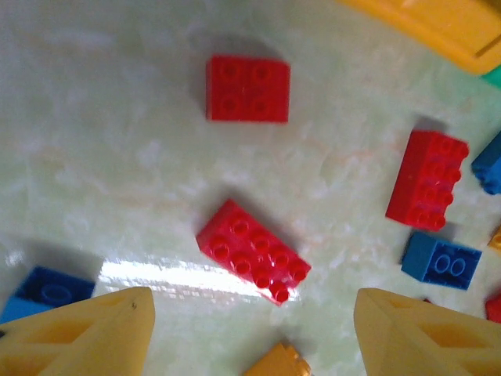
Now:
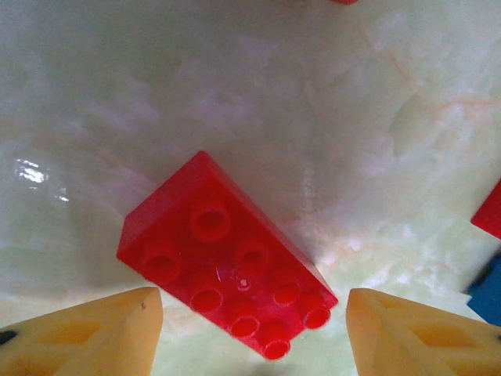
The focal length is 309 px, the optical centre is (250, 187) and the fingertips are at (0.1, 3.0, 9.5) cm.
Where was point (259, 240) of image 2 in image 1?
[263, 235]
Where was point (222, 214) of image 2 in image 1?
[244, 224]
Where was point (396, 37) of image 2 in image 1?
[311, 131]
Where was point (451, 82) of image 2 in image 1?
[345, 146]
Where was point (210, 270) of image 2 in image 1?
[242, 253]
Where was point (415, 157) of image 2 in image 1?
[338, 185]
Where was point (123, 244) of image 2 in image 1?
[202, 245]
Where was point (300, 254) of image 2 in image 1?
[288, 245]
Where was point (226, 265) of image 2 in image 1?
[250, 249]
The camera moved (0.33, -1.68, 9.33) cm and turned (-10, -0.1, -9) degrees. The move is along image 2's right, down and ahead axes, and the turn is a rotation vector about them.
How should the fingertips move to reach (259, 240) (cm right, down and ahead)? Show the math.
Match in image 1: (263, 235)
Lens distortion: small
Without the rotation = (263, 235) rotated by (10, 0.1, 9) degrees = (260, 182)
Shift in y = 182 - 240 = -58 px
Pixels from centre = 182 - 187 = -5 px
Depth = (focal length * move down - pixels from centre * move ahead) / shift = (309 * (-1.68) - (-5) * 9.33) / (-58) = (-519.12 - (-46.65)) / (-58) = -472.47 / (-58) = 8.1 cm
Right of the camera = (x - centre x) * depth / focal length = (259 - 250) * 8.1 / 309 = 0.2 cm
Down from the camera = (y - centre y) * depth / focal length = (240 - 187) * 8.1 / 309 = 1.4 cm
From the fingertips = (right, down, depth) - fingertips = (0.2, 1.4, 8.1) - (0.1, 3.0, 9.5) = (0.1, -1.6, -1.4) cm
Between the fingers? no
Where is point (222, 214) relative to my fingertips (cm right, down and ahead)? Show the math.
Match in image 1: (244, 224)
Lens distortion: small
Without the rotation = (244, 224) rotated by (10, 0.1, 9) degrees = (243, 169)
Shift in y = 169 - 214 = -45 px
Pixels from centre = 169 - 187 = -18 px
Depth = (focal length * move down - pixels from centre * move ahead) / shift = (309 * (-1.68) - (-18) * 9.33) / (-45) = (-519.12 - (-167.94)) / (-45) = -351.18 / (-45) = 7.8 cm
Right of the camera = (x - centre x) * depth / focal length = (222 - 250) * 7.8 / 309 = -0.7 cm
Down from the camera = (y - centre y) * depth / focal length = (214 - 187) * 7.8 / 309 = 0.7 cm
From the fingertips = (right, down, depth) - fingertips = (-0.7, 0.7, 7.8) - (0.1, 3.0, 9.5) = (-0.8, -2.3, -1.7) cm
Between the fingers? no
